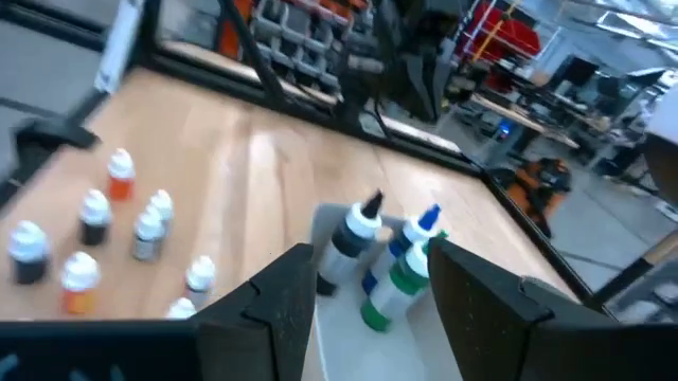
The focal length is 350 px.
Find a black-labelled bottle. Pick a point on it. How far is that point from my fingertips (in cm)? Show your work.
Where the fingertips would meet: pixel (374, 250), depth ≈ 10.9 cm
Black-labelled bottle: pixel (354, 233), depth ≈ 28.7 cm
Ahead = object depth - fingertip depth = 28.7 - 10.9 = 17.8 cm
Right of the fingertips ≈ 0.1 cm
Down from the fingertips ≈ 1.6 cm
Distance = √(ahead² + right² + down²) = √(17.8² + 0.1² + 1.6²) = 17.9 cm
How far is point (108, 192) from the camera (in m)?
0.317
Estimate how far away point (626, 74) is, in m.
3.978
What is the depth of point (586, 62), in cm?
388.5
